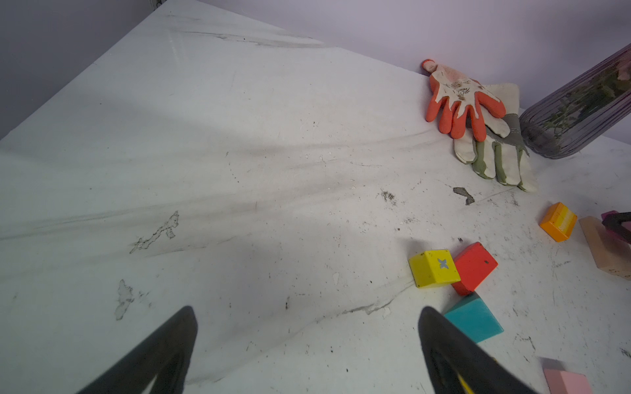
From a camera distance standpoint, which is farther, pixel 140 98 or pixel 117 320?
pixel 140 98

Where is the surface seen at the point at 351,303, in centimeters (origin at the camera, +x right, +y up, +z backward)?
(3.9, -9.7, -20.9)

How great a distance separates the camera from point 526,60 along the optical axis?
435mm

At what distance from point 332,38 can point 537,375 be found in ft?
1.80

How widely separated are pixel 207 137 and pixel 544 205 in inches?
19.51

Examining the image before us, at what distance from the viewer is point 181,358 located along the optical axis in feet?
0.28

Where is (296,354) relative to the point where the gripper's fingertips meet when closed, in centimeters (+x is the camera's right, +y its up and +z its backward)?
(-1.0, -7.1, -8.7)

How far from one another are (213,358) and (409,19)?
1.810 feet

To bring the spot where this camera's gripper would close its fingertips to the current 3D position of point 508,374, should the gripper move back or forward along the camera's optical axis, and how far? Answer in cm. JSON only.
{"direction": "back", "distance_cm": 3.3}

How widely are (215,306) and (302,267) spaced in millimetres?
81

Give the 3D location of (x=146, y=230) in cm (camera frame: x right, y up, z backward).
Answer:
(-15.0, -3.1, -20.4)

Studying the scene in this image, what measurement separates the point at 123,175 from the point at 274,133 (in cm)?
16.8

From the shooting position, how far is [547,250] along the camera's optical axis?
0.30m

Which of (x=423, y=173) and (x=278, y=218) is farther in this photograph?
(x=423, y=173)

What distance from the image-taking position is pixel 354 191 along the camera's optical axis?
0.903 ft

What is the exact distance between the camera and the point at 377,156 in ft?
1.03

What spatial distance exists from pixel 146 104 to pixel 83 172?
10.3cm

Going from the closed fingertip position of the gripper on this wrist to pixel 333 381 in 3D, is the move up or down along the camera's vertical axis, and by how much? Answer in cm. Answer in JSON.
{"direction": "down", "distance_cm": 8.9}

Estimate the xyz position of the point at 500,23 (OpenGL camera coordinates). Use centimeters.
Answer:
(34.2, 28.6, -39.8)

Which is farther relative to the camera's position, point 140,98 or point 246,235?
point 140,98

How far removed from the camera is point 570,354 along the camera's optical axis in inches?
9.08

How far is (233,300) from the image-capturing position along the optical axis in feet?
0.62

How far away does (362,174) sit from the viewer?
0.29m

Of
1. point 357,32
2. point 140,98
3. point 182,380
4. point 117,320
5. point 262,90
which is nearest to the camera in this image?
point 182,380

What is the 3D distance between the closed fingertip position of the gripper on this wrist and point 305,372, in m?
0.12

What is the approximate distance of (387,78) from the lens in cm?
42.2

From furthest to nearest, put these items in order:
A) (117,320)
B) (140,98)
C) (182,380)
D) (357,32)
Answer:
(357,32) → (140,98) → (117,320) → (182,380)
